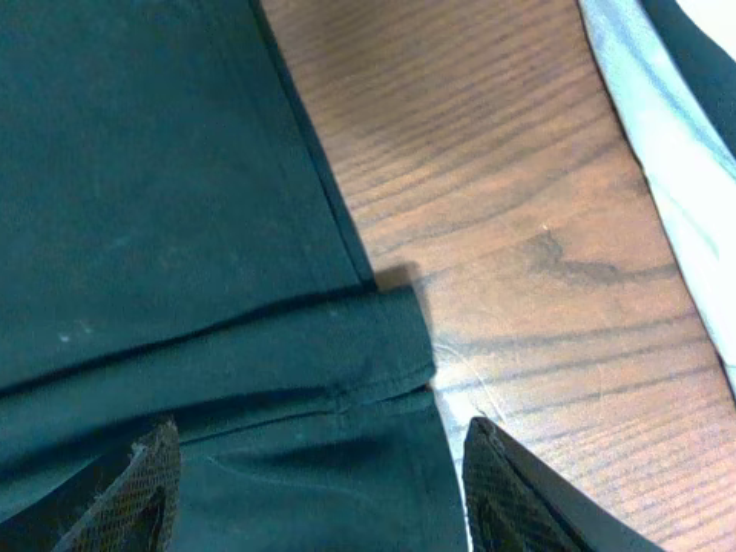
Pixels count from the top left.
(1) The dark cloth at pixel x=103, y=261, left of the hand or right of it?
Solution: Horizontally, the dark cloth at pixel x=103, y=261 is offset from the gripper to the left.
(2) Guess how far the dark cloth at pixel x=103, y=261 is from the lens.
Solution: The range from the camera to the dark cloth at pixel x=103, y=261 is 9.0 inches.
